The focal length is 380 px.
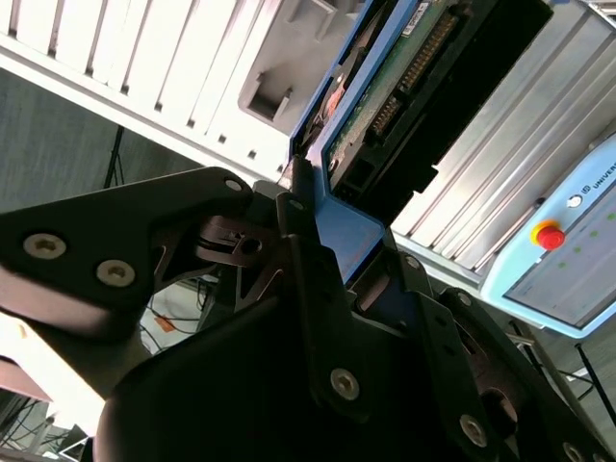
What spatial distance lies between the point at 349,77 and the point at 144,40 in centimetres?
31.7

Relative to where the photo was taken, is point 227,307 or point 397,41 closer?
point 397,41

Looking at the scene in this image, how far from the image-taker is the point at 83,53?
40.9 centimetres

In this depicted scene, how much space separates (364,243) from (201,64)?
0.359 meters

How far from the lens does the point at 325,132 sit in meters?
0.174

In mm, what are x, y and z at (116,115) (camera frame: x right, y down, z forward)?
(-221, -132, 442)

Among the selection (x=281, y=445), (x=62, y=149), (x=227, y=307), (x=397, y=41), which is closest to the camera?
(x=281, y=445)

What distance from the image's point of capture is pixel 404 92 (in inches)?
4.81

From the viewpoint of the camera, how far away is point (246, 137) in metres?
0.456

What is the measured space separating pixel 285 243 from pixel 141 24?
401 mm

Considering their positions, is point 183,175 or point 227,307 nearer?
point 183,175

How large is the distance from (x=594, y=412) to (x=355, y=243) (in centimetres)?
226.3

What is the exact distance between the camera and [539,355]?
1.533m

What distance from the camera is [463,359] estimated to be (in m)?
0.090

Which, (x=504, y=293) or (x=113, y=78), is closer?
(x=113, y=78)

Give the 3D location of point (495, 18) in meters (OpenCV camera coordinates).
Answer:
(0.054, -0.060, 0.108)

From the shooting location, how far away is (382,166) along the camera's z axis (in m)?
0.131

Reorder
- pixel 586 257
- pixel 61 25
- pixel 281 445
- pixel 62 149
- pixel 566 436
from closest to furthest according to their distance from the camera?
pixel 281 445 → pixel 566 436 → pixel 61 25 → pixel 586 257 → pixel 62 149

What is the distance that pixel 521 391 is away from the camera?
0.098 meters

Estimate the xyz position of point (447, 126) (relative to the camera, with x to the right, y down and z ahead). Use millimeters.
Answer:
(45, -33, 123)

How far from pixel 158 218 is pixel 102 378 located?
0.120 ft

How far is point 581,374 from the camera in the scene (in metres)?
1.798

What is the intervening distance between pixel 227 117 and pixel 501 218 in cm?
37.9
